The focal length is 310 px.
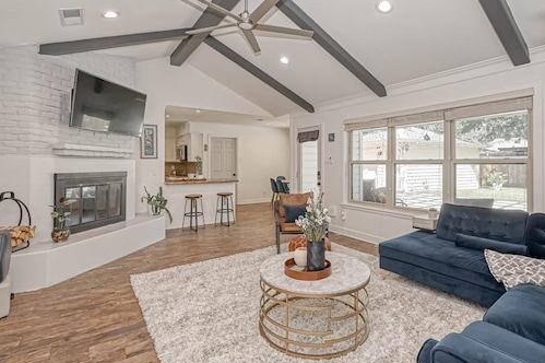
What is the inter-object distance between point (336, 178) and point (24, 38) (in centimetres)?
484

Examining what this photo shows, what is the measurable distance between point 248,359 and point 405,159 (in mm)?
3717

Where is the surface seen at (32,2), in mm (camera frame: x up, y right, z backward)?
(1629, -2169, -2902)

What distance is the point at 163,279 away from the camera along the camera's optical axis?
361cm

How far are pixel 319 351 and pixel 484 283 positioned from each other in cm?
152

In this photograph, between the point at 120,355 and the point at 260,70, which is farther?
the point at 260,70

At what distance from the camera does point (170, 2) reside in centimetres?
354

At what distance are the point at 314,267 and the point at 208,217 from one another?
184 inches

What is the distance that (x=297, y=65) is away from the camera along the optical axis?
494cm

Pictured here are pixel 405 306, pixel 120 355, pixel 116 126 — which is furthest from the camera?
pixel 116 126

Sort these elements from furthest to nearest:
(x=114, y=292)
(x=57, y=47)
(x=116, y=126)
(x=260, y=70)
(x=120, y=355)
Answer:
(x=260, y=70)
(x=116, y=126)
(x=57, y=47)
(x=114, y=292)
(x=120, y=355)

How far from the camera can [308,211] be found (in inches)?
95.8

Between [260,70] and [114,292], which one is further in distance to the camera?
[260,70]

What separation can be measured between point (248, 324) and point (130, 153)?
385cm

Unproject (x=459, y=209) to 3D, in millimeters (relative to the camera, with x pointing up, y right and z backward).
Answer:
(-311, 2104, -3342)

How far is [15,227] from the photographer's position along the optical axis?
11.5 ft

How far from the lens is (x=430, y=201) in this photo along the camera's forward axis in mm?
4363

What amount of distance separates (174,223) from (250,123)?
404cm

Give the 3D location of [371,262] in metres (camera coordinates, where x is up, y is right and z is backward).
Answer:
(-1.05, 1.30, -3.99)

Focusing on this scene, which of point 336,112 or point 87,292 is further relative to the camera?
point 336,112

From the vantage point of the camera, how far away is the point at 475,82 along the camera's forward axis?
3.57 meters

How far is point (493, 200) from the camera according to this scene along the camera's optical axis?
364 cm

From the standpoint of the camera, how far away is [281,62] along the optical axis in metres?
5.05
